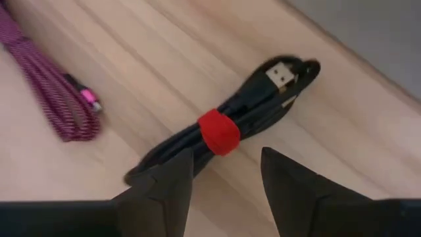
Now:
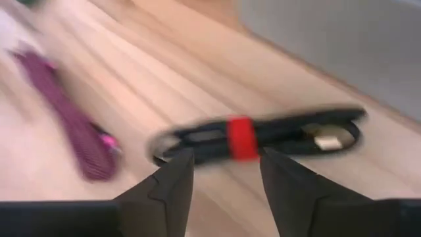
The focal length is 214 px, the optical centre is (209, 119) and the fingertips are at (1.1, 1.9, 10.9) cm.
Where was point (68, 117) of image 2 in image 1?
[33, 64]
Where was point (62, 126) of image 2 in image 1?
[25, 74]
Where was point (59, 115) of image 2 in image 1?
[19, 61]
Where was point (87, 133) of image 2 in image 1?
[63, 88]
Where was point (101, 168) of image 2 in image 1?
[81, 127]
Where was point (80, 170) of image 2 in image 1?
[54, 129]
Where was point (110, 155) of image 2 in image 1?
[91, 112]
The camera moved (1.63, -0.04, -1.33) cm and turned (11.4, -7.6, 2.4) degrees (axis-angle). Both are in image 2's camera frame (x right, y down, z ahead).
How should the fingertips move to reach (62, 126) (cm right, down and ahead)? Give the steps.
Match in image 1: (25, 74)
Lens distortion: small
Corrected for the turn = (25, 74) rotated by (-11.4, 7.6, -2.4) degrees = (71, 126)
Shift in x = 71 - 62 = 9 px, too small to triangulate
Depth by eye ≈ 18.6 cm
Right of the camera ≈ -13.0 cm
Down from the camera ≈ 0.6 cm
Offset = (right, down, depth) - fingertips = (-13.0, 0.6, 18.6) - (1.1, 1.9, 10.9) = (-14.1, -1.3, 7.7) cm
Would closing now pinch that exact spot? no
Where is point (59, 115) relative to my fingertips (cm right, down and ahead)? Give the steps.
Match in image 1: (19, 61)
Lens distortion: small
Corrected for the turn = (19, 61) rotated by (-11.4, 7.6, -2.4) degrees = (68, 115)
Shift in x = 68 - 59 = 9 px, too small to triangulate
Depth by eye ≈ 18.9 cm
Right of the camera ≈ -13.4 cm
Down from the camera ≈ -0.4 cm
Offset = (right, down, depth) - fingertips = (-13.4, -0.4, 18.9) - (1.1, 1.9, 10.9) = (-14.5, -2.3, 8.0) cm
Would closing now pinch that exact spot? no
